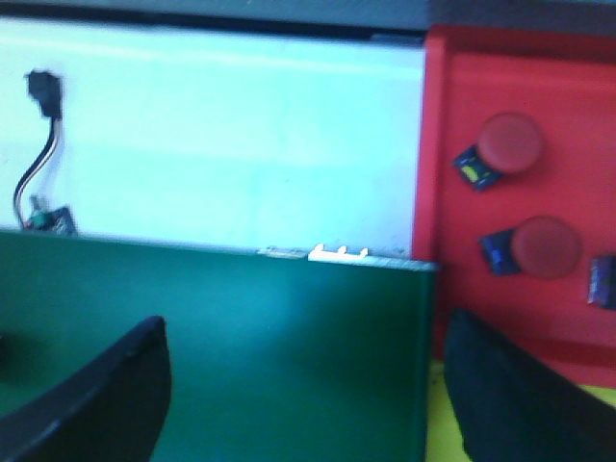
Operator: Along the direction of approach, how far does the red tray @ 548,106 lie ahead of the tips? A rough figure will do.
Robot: Approx. 26cm
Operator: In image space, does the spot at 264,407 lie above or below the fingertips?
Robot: Below
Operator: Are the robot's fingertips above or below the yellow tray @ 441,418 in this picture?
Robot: Above
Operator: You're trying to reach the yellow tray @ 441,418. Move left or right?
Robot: Right
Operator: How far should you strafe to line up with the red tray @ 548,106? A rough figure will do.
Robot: 18cm right
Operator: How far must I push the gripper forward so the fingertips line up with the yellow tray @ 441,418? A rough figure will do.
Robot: Approx. 17cm
